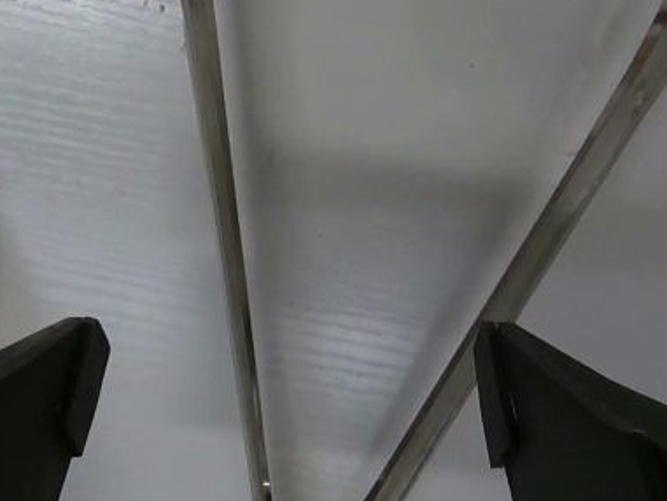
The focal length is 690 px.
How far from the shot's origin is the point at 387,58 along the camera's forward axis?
6.96 inches

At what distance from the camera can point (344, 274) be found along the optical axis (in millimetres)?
196

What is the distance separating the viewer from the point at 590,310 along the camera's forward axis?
20.1cm

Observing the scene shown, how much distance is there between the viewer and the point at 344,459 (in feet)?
0.713

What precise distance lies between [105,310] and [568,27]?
148mm

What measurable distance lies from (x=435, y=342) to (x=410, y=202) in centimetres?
4.4

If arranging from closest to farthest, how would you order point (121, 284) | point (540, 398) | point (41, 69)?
1. point (540, 398)
2. point (41, 69)
3. point (121, 284)

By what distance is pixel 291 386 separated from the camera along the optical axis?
20.8cm

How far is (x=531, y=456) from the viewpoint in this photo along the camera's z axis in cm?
12.2

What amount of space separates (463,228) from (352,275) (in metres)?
0.034

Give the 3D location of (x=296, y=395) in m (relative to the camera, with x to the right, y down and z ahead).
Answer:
(-0.011, 0.044, 0.209)

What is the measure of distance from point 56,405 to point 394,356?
0.338 ft

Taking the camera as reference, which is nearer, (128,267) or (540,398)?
(540,398)

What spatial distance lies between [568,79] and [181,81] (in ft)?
0.330

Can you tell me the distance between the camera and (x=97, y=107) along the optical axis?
0.589ft

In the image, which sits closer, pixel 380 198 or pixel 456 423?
pixel 380 198

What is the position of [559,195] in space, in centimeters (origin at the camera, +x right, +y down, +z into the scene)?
(6.2, -1.5, 18.9)

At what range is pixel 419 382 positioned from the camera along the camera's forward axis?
208 mm

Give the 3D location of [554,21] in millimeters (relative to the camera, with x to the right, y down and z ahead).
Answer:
(56, -58, 174)

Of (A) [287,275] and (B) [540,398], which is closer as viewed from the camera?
(B) [540,398]

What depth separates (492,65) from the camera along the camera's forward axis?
0.583ft

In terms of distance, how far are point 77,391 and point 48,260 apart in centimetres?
6.6

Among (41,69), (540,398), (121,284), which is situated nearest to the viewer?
(540,398)
